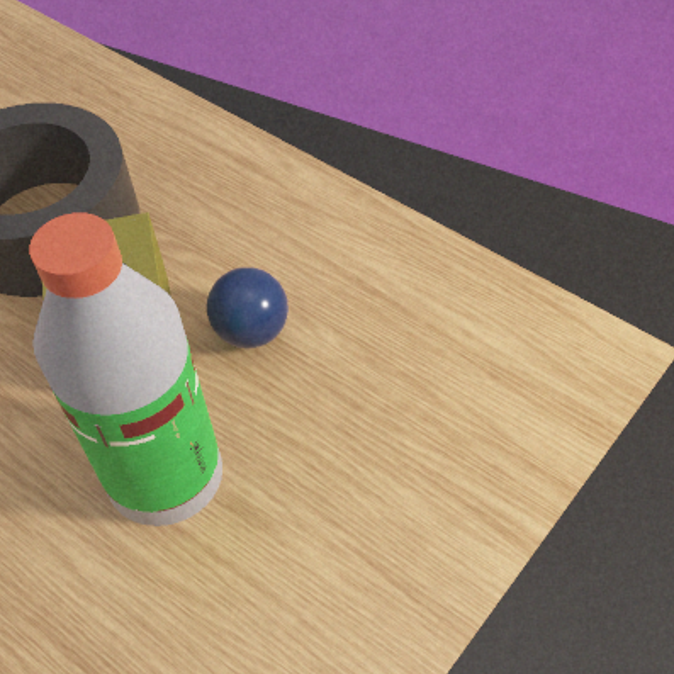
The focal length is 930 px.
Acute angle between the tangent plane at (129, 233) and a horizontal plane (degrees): 0°
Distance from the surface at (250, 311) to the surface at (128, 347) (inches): 5.3 inches
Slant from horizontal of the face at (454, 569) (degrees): 0°
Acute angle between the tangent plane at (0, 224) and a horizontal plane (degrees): 0°
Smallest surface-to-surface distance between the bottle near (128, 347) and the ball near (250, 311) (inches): 1.8 inches
